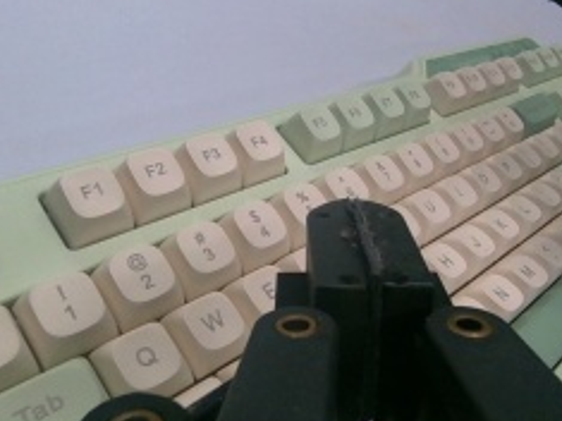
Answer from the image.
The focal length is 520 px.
What's the camera depth reading for the surface at <139, 10>, in millimeters?
Answer: about 275 mm
Is the surface at <278, 367> more remote from the camera than the keyboard at <185, 226>? If something is missing from the image, reply null.
Answer: no
